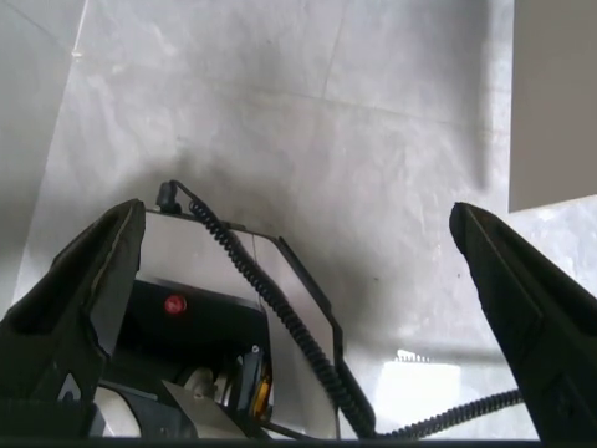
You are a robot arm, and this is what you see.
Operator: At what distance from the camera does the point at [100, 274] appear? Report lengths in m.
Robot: 0.089
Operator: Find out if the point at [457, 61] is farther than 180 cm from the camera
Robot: no
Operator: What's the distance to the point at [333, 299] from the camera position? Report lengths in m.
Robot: 0.785
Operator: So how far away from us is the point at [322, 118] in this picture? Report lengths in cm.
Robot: 81.6
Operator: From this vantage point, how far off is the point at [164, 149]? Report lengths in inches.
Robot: 33.5
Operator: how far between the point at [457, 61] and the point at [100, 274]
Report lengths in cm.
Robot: 84.9
